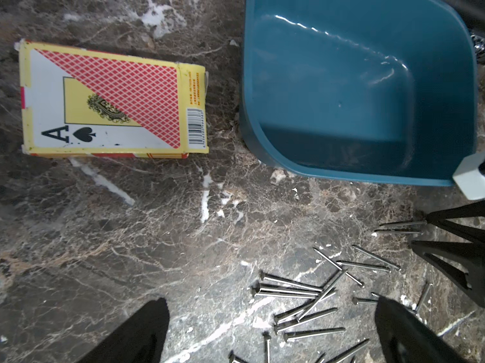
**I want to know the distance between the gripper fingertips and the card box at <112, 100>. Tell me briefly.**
Something like 0.162 m.

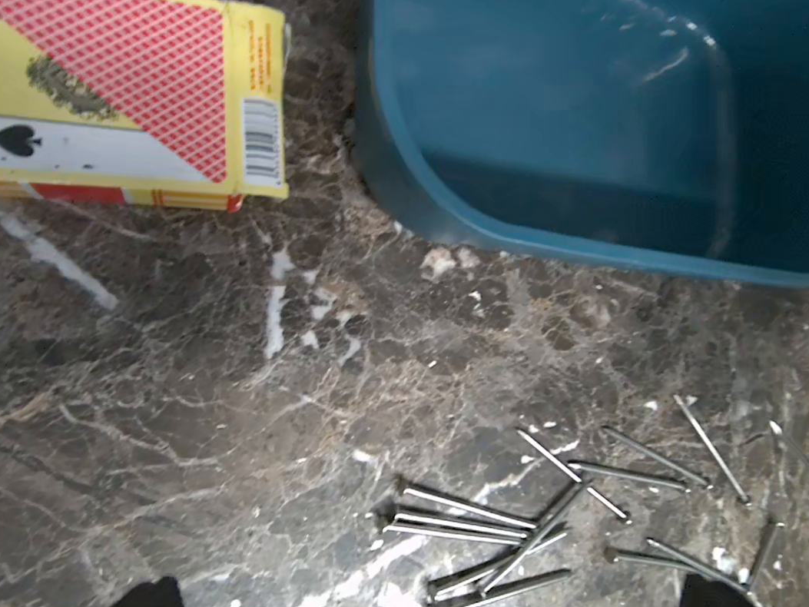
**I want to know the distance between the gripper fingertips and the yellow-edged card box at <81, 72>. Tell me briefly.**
Something like 0.175 m.

